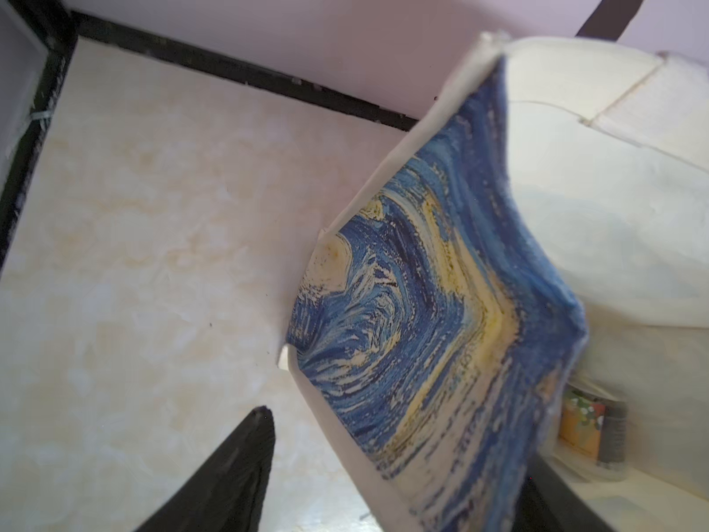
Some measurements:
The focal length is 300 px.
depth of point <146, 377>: 0.292 m.
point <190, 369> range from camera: 0.302 m.
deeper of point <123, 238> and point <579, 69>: Point <123, 238>.
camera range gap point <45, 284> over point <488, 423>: 0.205 m.
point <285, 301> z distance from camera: 0.335 m.
